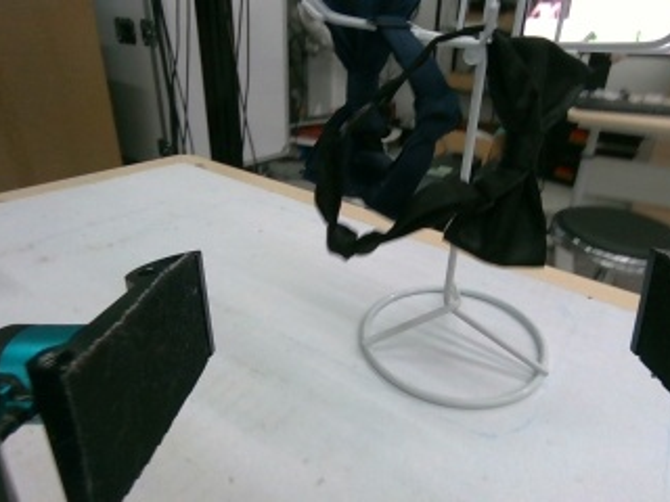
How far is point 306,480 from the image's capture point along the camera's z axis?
0.23 meters

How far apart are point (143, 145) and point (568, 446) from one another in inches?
98.30

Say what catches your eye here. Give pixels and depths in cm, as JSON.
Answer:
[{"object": "hanging cloth", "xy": [509, 157], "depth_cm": 24.1}]

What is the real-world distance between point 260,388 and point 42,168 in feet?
6.40

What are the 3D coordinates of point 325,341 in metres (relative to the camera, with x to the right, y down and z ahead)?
(-0.006, 0.066, 0.333)

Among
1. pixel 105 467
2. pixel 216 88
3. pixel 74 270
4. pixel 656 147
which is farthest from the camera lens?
pixel 656 147

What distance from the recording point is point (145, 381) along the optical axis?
7.1 cm

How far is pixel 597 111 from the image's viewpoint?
1.29 meters

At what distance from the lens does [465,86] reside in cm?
295.7

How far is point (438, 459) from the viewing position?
0.24 m

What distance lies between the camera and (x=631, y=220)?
1.11m

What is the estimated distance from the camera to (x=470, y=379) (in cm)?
29.7

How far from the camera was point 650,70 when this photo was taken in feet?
6.92

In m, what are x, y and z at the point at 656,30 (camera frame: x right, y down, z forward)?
(1.003, -0.691, 1.328)

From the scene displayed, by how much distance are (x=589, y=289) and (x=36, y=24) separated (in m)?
2.03

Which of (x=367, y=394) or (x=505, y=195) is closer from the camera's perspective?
(x=505, y=195)

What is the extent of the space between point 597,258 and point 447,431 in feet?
2.99

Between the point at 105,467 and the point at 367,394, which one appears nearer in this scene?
the point at 105,467
